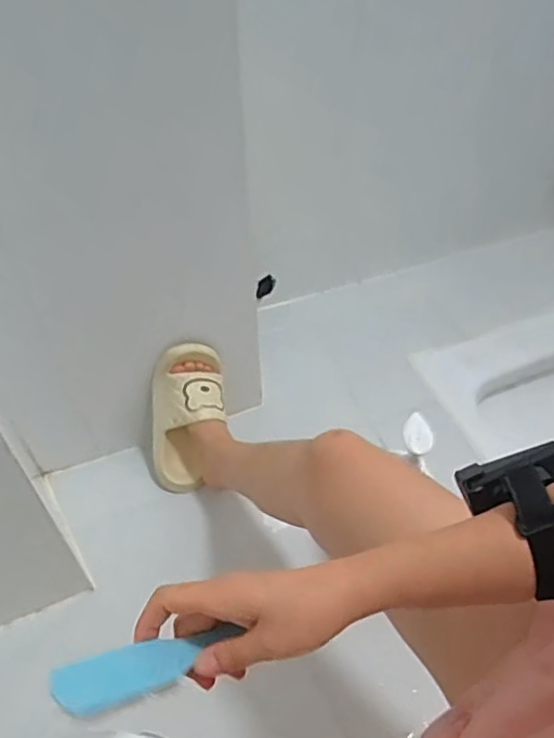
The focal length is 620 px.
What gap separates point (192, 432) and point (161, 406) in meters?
0.062

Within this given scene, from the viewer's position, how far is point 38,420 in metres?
0.966

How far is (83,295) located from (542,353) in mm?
883

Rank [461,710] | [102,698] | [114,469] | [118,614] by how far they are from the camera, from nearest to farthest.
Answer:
[102,698] < [461,710] < [118,614] < [114,469]

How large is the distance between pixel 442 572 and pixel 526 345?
1.039 metres

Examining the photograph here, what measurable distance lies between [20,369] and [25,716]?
18.64 inches

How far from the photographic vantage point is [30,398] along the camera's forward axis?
951 mm

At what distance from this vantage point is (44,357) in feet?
3.133

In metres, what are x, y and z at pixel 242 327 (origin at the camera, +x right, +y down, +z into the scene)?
(-0.054, -0.059, 1.130)

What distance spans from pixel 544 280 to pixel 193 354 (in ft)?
2.597

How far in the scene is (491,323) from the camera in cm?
126.7

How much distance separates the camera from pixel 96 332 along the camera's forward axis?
3.263ft

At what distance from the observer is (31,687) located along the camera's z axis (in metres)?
0.813

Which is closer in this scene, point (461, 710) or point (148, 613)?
point (148, 613)

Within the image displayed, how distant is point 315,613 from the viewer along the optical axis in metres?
0.345

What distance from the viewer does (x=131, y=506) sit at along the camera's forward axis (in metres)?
0.965

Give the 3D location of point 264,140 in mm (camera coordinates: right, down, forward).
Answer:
(-18, -509, 1630)

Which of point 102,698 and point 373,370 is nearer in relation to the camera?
point 102,698

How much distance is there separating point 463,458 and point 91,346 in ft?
2.276

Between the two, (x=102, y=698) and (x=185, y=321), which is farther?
(x=185, y=321)

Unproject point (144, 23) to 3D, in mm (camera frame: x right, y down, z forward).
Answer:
(-189, -496, 1106)

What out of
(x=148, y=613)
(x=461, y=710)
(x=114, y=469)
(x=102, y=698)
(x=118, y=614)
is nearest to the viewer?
(x=102, y=698)

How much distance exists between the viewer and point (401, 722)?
741 millimetres
